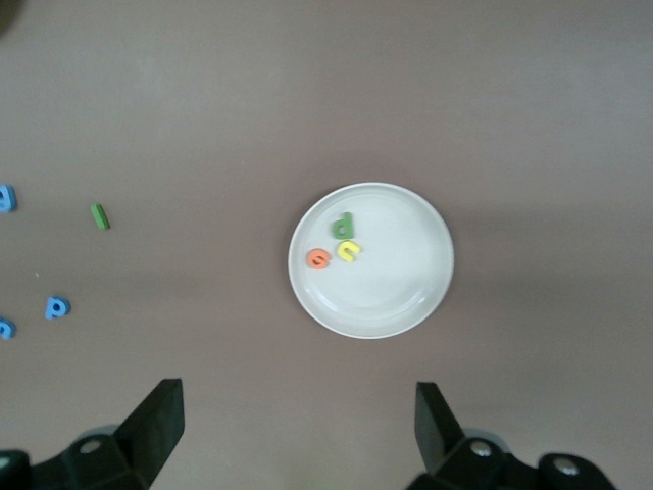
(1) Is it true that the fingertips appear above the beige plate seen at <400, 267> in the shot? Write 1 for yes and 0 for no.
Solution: 0
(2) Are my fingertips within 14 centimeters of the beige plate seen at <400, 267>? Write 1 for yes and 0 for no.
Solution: 0
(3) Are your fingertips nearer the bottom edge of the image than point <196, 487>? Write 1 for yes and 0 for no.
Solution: 0
